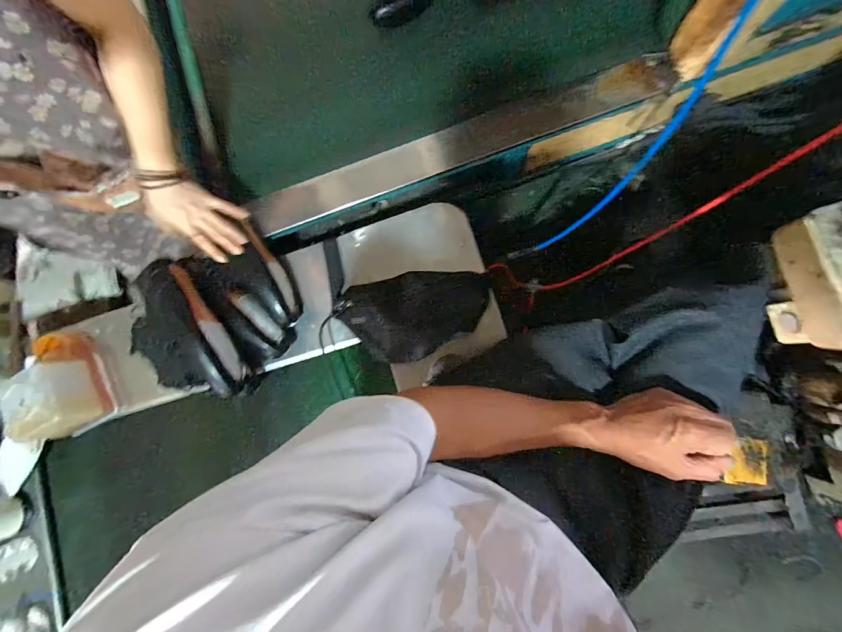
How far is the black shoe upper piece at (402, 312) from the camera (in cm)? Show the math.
Opposite edges: (333, 317), (489, 279)
Real size ~ 28.6 cm
Apparent size = sqrt((489 - 333)**2 + (317 - 279)**2) = 161 px
Focal length ~ 360 px
Depth = focal length * real size / apparent size = 360 * 28.6 / 161 = 64.0 cm
